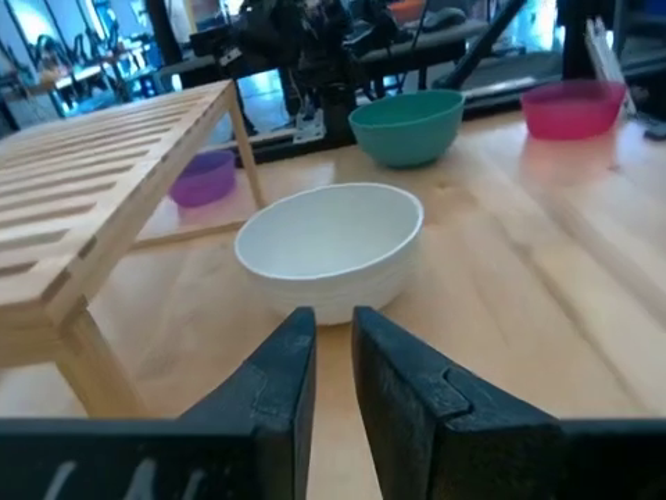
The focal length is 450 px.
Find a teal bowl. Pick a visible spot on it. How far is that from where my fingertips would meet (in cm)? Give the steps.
Where the fingertips would meet: at (339, 333), depth ≈ 11.0 cm
Teal bowl: at (407, 125), depth ≈ 53.9 cm
Ahead = object depth - fingertip depth = 53.9 - 11.0 = 42.9 cm
Right of the fingertips ≈ 12.1 cm
Down from the fingertips ≈ -17.3 cm
Straight-line distance = √(ahead² + right² + down²) = √(42.9² + 12.1² + (-17.3)²) = 47.8 cm
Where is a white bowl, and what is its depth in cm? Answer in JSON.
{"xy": [326, 245], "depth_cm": 40.6}
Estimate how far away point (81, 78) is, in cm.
377.4
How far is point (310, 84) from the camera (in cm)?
69.1
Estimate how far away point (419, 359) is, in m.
0.077
